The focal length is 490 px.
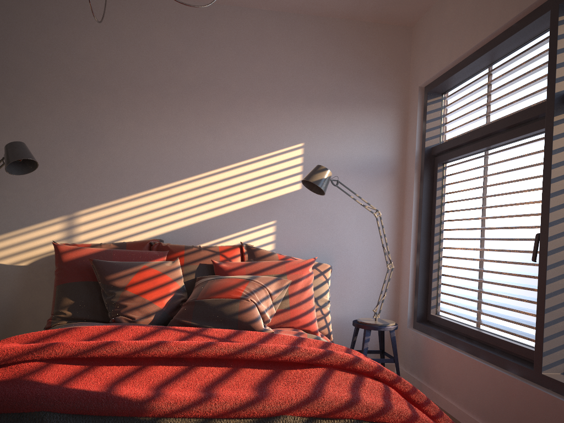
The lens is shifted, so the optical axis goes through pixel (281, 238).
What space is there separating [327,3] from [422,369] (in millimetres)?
2872

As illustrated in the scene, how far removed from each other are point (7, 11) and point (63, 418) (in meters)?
3.36

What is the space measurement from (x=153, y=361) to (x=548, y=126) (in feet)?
7.12

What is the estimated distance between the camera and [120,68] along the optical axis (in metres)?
3.77

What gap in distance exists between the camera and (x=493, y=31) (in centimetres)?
288

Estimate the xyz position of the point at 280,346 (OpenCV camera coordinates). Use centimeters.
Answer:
(-1, 43, 195)

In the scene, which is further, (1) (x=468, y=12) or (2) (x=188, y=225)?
(2) (x=188, y=225)

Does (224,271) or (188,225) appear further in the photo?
(188,225)

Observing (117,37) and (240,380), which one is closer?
(240,380)

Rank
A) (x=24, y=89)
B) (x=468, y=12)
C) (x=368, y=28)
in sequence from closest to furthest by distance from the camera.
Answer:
(x=468, y=12) → (x=24, y=89) → (x=368, y=28)

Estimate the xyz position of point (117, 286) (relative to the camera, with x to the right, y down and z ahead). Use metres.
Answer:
(-1.00, 0.29, 2.96)

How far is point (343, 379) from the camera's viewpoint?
1924 millimetres

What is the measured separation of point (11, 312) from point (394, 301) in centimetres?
300

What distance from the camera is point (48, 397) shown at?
160cm

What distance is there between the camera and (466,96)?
3.50 metres

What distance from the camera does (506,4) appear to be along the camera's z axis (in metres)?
2.75

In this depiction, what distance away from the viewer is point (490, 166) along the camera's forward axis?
3151 millimetres

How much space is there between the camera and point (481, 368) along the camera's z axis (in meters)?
2.83

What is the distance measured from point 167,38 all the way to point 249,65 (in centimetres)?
67

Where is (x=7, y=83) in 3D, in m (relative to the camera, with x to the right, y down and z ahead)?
(-2.06, -1.16, 3.65)

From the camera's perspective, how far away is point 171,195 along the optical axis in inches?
151

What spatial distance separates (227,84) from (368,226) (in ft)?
5.33

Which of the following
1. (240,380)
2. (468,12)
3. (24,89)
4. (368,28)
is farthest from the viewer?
(368,28)
